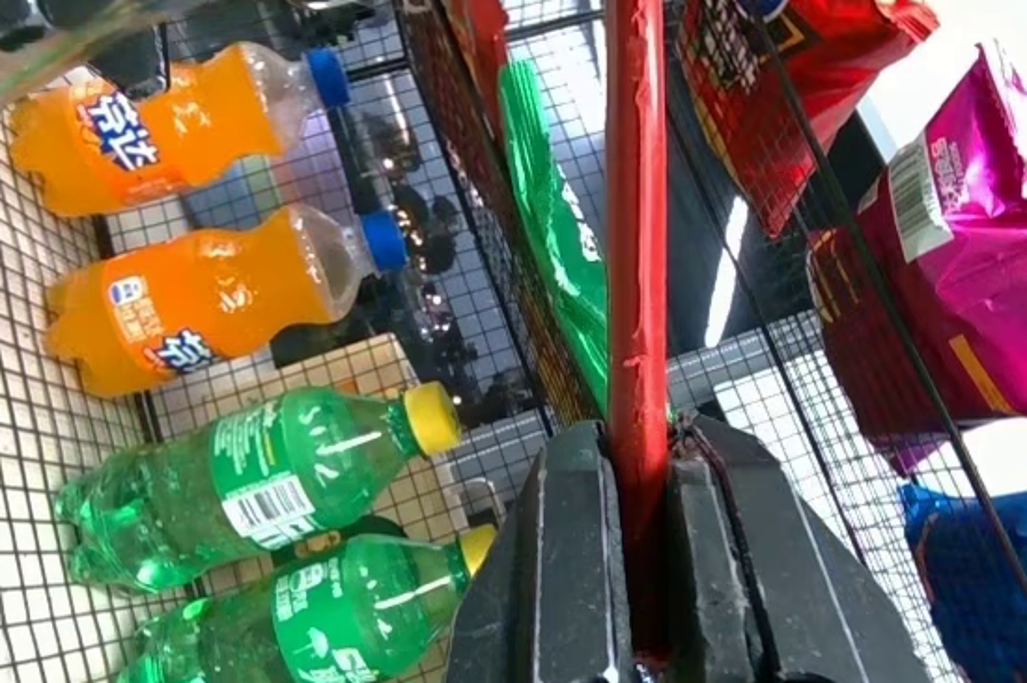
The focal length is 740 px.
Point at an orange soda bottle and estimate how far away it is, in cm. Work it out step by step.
Pixel: (109, 155)
Edge pixels: (18, 167), (346, 85)
Apparent size = sqrt((346 - 18)^2 + (167 - 85)^2) = 338 px
Real size ≈ 15.8 cm
Depth = focal length * real size / apparent size = 740 * 15.8 / 338 = 34.6 cm
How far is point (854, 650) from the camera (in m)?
0.060
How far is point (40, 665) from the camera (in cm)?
25.1
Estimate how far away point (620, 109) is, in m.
0.077
